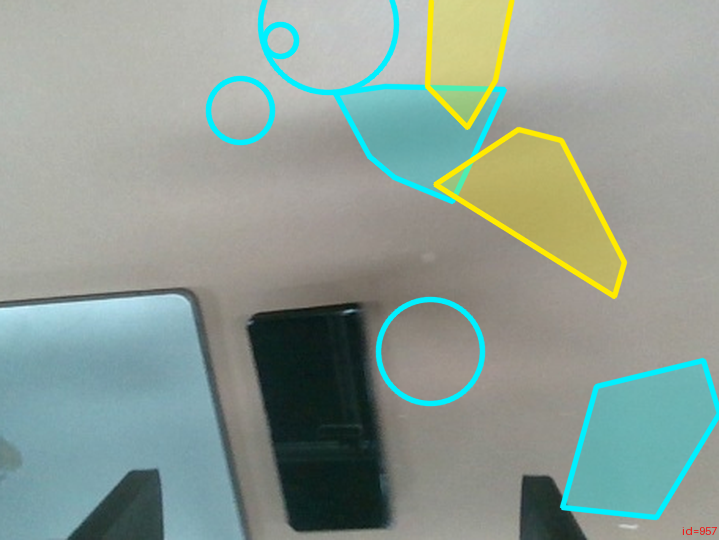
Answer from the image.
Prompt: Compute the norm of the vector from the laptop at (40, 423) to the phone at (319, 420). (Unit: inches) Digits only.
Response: 7.3

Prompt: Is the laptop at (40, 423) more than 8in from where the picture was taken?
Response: yes

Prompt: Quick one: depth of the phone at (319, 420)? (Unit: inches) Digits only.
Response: 15.4

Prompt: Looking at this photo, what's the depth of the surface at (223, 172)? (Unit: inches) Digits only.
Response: 14.0

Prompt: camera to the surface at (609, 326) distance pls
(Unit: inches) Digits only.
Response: 14.2

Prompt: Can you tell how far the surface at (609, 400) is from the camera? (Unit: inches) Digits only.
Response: 14.8

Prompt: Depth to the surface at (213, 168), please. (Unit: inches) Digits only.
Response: 14.0

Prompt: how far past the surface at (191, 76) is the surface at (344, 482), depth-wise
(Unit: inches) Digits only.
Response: 2.5

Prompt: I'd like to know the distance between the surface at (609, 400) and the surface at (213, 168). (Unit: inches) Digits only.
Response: 11.0

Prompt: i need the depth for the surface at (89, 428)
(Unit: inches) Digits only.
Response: 16.1

